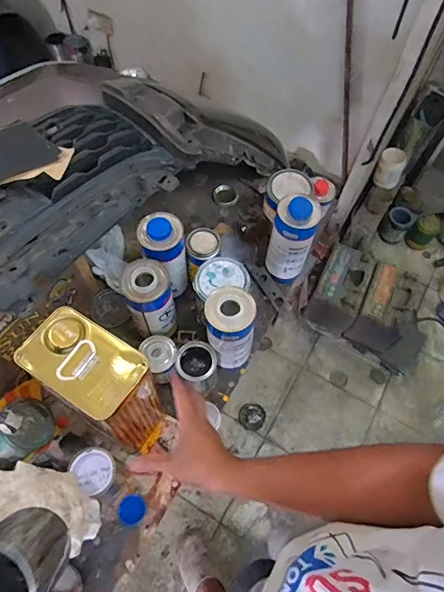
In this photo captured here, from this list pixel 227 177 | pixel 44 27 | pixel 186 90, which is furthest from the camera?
pixel 44 27

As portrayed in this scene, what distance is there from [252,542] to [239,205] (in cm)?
107.3

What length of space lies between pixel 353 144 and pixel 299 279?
0.586m

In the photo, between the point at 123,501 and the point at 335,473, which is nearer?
the point at 335,473

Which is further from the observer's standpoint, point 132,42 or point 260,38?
point 132,42

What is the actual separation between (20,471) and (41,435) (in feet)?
0.248

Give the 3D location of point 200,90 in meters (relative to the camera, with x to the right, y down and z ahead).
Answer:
(-0.095, -0.928, 1.852)

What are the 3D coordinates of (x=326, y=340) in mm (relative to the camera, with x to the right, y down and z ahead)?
(424, 182, 1658)

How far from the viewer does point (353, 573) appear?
340 mm

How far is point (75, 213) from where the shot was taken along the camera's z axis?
26.20 inches

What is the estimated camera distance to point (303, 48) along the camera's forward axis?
1.462 metres

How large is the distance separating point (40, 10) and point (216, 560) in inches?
100.41

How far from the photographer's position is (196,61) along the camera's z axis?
1.753 metres

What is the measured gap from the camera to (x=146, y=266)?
0.705 metres

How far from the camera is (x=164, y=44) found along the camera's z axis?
1783mm

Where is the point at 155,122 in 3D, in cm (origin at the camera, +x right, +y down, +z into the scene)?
(-12.5, -32.6, 77.2)

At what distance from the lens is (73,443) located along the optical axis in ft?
2.484

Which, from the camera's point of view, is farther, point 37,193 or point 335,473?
point 37,193

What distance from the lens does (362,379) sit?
1605 millimetres

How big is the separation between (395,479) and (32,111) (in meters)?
0.896

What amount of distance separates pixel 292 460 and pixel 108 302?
0.551 meters

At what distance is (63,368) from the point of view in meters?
0.558

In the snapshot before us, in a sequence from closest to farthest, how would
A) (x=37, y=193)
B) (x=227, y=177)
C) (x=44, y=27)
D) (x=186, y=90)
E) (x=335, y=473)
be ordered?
(x=335, y=473) < (x=37, y=193) < (x=227, y=177) < (x=186, y=90) < (x=44, y=27)
